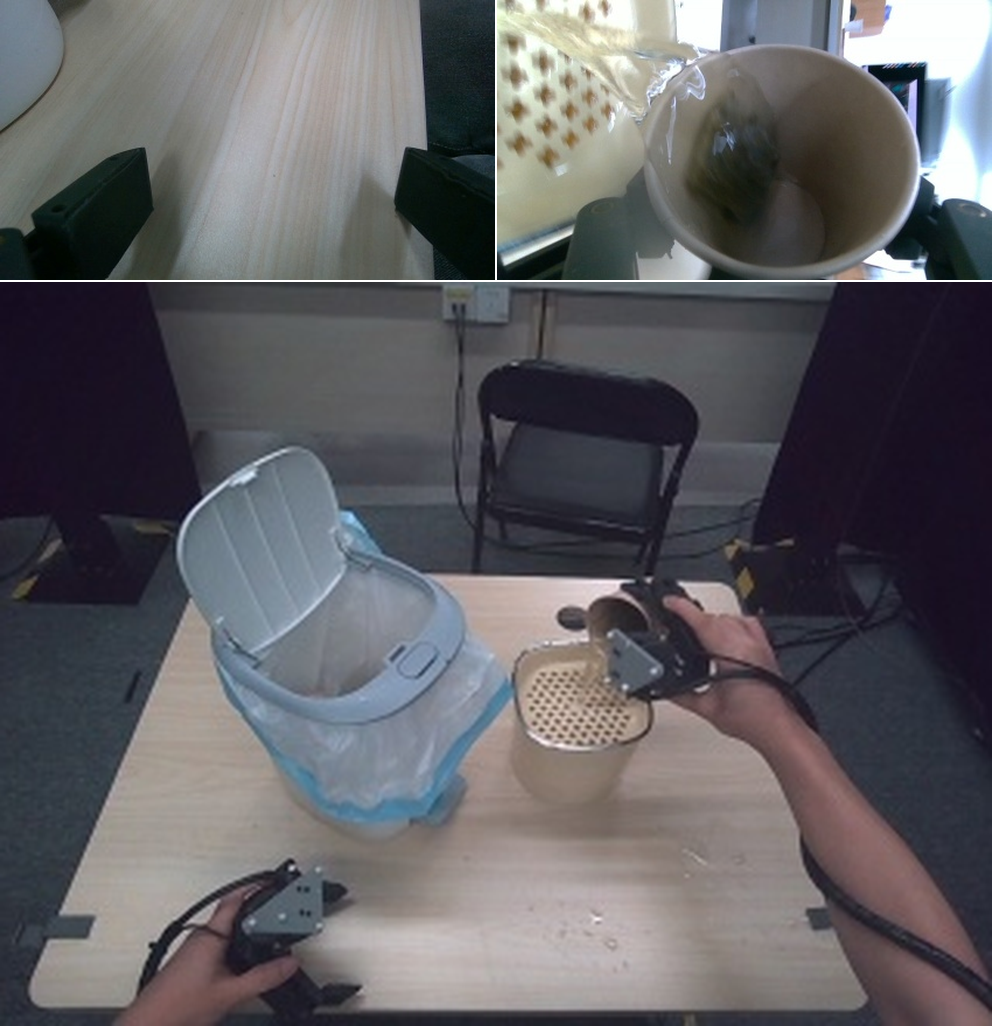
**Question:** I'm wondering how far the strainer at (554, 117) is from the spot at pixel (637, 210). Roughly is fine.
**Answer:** approximately 0.07m

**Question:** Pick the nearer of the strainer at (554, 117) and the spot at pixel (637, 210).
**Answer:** the spot at pixel (637, 210)

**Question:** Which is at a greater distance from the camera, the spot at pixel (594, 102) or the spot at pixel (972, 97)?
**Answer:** the spot at pixel (972, 97)

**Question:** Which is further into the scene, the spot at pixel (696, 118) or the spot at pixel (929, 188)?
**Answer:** the spot at pixel (696, 118)

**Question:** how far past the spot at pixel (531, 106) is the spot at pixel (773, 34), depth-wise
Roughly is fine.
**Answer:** approximately 1.45m

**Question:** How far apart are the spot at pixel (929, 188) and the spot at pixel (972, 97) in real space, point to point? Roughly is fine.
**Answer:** approximately 3.31m

